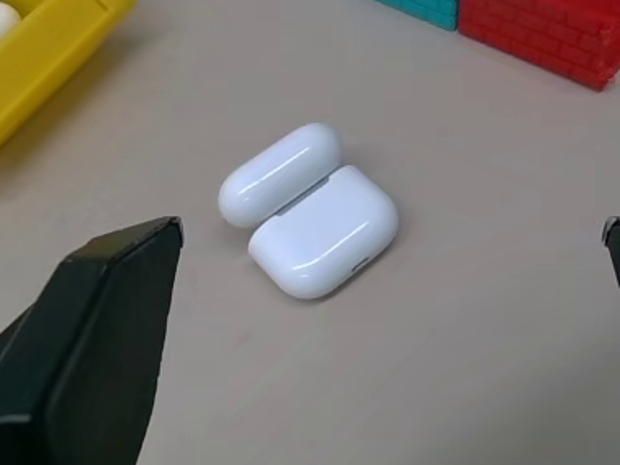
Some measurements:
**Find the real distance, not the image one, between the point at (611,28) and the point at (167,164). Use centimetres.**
I'd say 17.7 cm.

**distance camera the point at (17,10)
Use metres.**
I'd say 0.308 m.

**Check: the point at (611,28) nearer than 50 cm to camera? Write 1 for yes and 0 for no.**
1

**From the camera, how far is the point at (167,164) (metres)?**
About 0.258 m.

